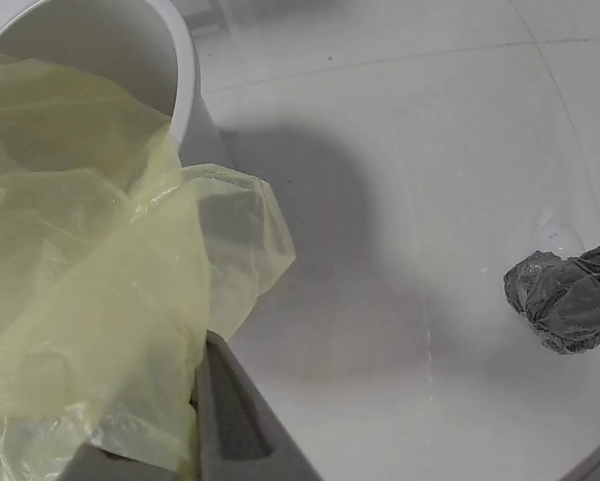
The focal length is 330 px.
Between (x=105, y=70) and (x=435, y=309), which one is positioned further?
(x=435, y=309)

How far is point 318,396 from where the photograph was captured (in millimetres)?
361

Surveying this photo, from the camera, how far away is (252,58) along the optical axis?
0.398 metres

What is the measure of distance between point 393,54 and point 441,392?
1.288ft

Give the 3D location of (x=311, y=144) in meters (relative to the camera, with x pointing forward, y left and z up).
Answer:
(0.386, -0.016, 0.110)

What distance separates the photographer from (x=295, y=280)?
37.3 centimetres

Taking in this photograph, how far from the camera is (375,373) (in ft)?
1.193

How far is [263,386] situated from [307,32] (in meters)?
0.437

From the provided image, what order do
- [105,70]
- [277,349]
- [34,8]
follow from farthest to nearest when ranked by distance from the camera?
1. [277,349]
2. [105,70]
3. [34,8]

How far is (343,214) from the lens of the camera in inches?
14.90

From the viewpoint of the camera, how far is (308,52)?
0.397 meters

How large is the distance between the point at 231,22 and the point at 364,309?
1.352 ft

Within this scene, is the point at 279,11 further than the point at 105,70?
Yes

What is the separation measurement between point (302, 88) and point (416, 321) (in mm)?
295

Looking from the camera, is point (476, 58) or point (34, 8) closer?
point (34, 8)

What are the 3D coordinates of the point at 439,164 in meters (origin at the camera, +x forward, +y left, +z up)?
(0.382, -0.162, 0.079)

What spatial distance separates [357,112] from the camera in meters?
0.388

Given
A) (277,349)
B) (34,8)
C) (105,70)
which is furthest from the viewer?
(277,349)

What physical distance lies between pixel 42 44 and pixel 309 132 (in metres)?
0.302

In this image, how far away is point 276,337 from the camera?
0.367 metres

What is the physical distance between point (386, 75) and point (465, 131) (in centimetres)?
11.7

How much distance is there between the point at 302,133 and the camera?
38.7 centimetres

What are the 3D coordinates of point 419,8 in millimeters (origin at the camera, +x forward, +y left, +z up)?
(402, -189, 302)
